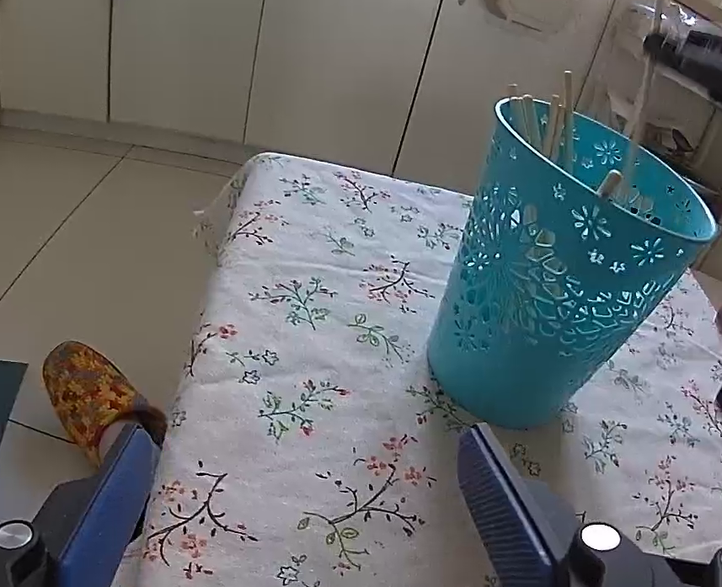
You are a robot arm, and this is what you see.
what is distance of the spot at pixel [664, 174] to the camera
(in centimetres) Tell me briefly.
The camera is 26.7 centimetres from the spot at pixel [664, 174].

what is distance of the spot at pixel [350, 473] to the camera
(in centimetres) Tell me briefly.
The camera is 24.9 centimetres from the spot at pixel [350, 473].

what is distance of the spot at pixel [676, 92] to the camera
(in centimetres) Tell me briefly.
The camera is 99.3 centimetres from the spot at pixel [676, 92].

